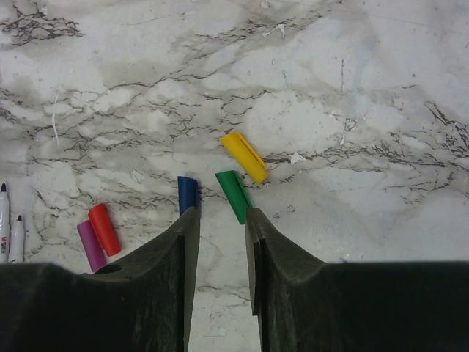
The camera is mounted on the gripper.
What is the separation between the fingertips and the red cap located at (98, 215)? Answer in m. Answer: Around 0.125 metres
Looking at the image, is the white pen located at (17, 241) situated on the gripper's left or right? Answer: Left
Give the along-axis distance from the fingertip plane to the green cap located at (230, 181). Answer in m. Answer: Around 0.048 metres
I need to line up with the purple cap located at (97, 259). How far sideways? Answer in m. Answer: 0.104 metres to the left
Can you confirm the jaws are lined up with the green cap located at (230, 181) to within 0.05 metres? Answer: Yes
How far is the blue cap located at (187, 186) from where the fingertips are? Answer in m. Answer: Around 0.069 metres
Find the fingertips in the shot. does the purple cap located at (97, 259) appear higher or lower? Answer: Lower
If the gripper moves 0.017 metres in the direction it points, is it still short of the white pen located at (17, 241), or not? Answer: Yes
